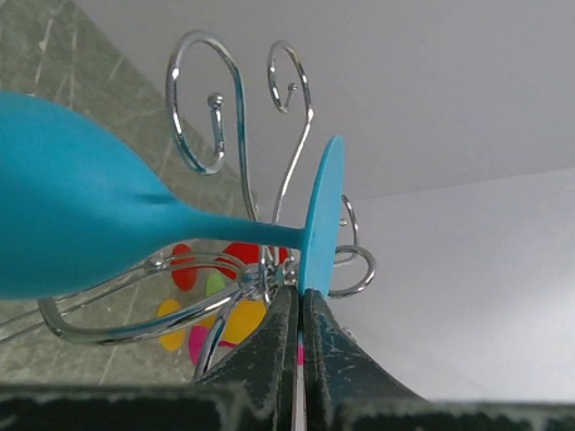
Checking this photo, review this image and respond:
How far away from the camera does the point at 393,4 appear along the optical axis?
1.995ft

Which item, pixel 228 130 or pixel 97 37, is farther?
pixel 228 130

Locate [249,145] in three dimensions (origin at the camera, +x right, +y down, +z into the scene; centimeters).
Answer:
(-6.9, -13.0, 92.0)

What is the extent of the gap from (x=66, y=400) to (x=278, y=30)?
670mm

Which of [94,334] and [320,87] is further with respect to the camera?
[320,87]

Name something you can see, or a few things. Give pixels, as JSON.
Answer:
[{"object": "blue wine glass", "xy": [32, 201]}]

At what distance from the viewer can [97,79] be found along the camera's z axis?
0.65 metres

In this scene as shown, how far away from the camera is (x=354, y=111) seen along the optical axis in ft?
2.65

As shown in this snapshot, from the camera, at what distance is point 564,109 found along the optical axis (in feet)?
2.54

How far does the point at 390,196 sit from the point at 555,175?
326 mm

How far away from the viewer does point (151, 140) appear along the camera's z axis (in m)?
0.74

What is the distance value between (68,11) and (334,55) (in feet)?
1.13

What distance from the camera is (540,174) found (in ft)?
3.14

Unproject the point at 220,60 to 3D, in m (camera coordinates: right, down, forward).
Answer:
(-0.095, -0.222, 0.719)

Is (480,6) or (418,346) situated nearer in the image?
(480,6)

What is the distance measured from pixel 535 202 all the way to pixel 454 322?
0.28 m

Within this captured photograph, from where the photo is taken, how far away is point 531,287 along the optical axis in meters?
0.89

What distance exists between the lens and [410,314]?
946 millimetres
